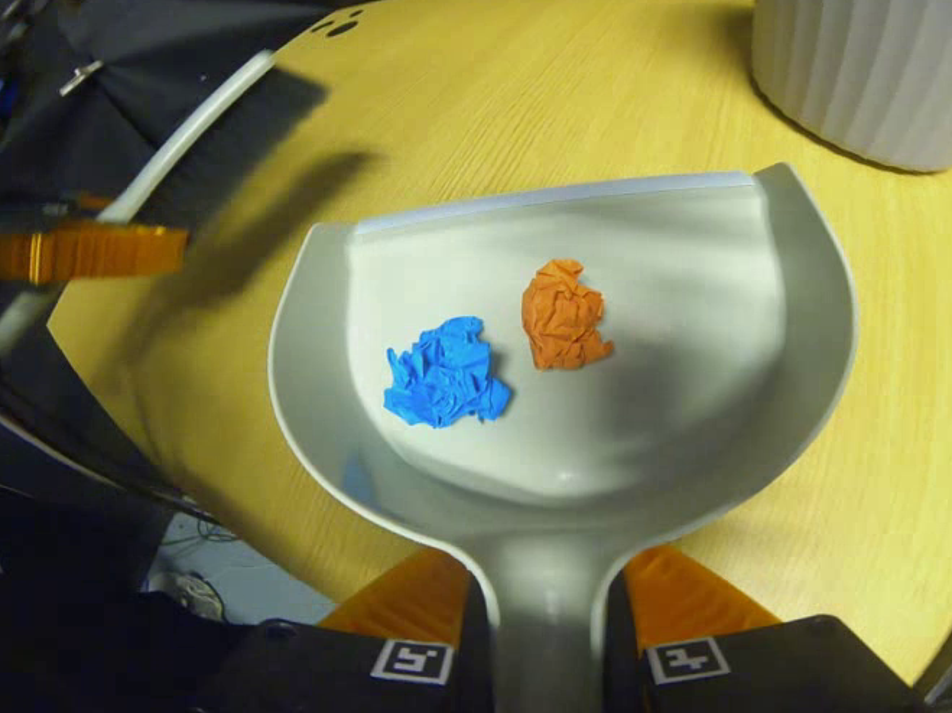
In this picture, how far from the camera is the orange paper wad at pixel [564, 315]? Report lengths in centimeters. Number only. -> 16.3
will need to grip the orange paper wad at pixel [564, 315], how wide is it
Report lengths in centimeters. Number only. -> 3.0
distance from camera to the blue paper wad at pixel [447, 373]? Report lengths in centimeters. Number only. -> 16.3
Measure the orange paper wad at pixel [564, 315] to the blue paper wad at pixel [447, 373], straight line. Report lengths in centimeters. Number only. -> 4.8
